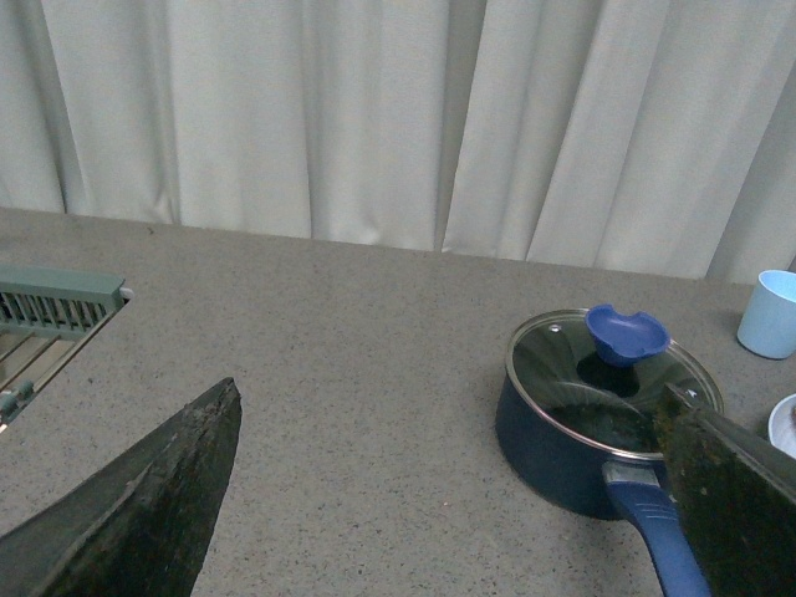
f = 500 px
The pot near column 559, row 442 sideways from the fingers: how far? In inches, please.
4.3 in to the right
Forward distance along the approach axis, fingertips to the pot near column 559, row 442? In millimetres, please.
About 185 mm
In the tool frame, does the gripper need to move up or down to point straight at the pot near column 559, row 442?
Down
